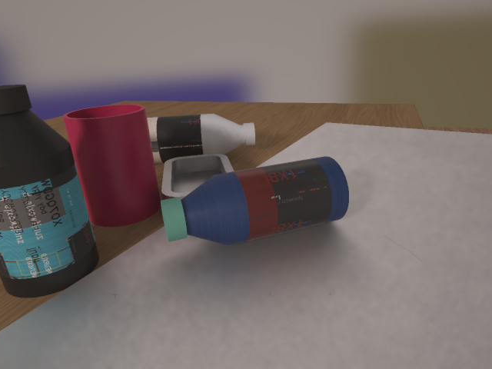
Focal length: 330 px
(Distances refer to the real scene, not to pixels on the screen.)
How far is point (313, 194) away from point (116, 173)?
15.9cm
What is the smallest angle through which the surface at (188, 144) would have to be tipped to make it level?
90 degrees
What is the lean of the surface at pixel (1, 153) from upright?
34 degrees
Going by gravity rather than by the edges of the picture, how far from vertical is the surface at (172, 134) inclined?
25 degrees
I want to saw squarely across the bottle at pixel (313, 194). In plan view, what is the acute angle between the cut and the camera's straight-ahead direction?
20 degrees
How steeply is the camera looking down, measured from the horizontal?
23 degrees
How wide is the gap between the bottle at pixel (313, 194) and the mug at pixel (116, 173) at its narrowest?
5.2cm
